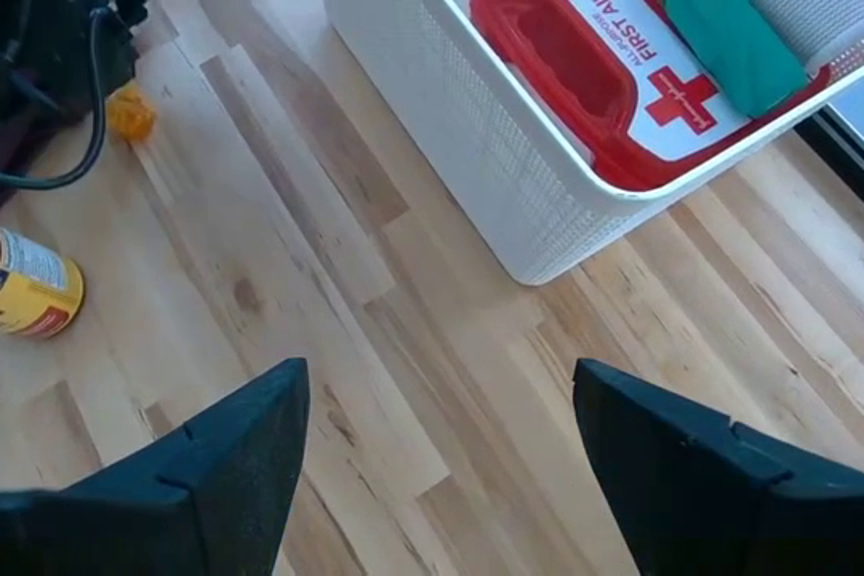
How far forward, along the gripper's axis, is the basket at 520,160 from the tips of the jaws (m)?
0.171
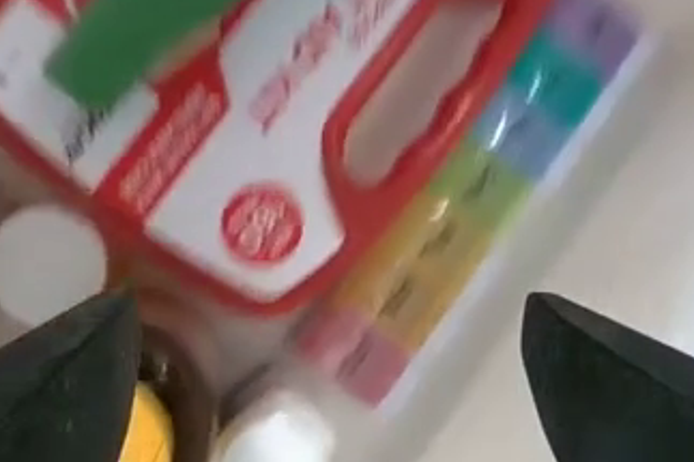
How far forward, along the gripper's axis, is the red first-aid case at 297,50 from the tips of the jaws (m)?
0.165
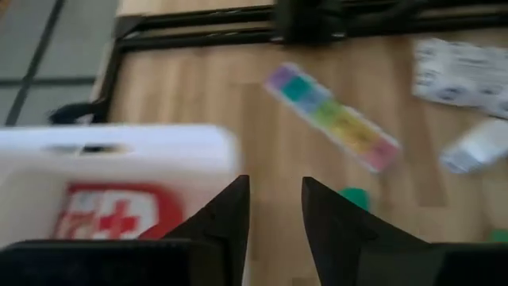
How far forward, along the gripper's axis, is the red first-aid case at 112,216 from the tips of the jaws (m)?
0.161
